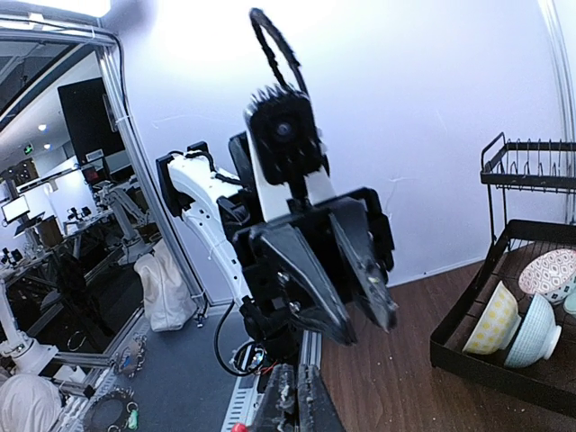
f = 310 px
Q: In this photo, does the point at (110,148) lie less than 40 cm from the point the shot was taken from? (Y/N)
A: N
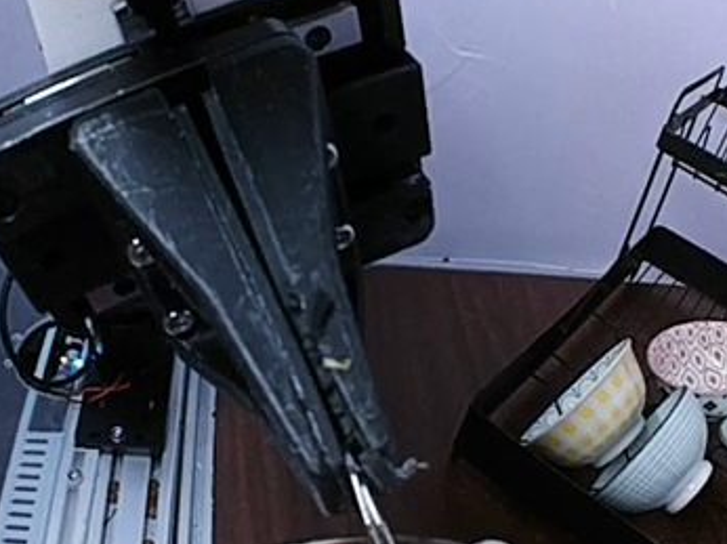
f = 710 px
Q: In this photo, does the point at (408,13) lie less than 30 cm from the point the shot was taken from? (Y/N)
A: N
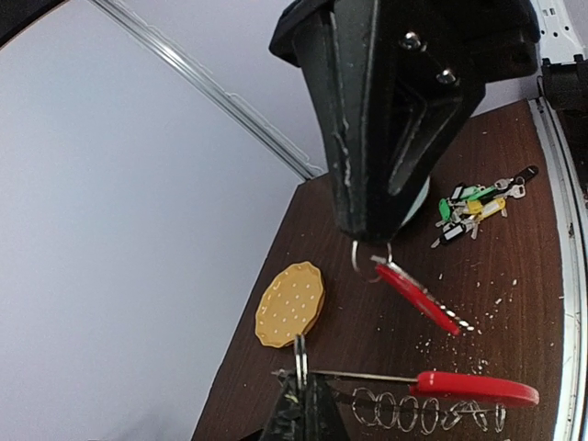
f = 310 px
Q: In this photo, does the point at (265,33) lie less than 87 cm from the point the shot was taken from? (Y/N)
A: Y
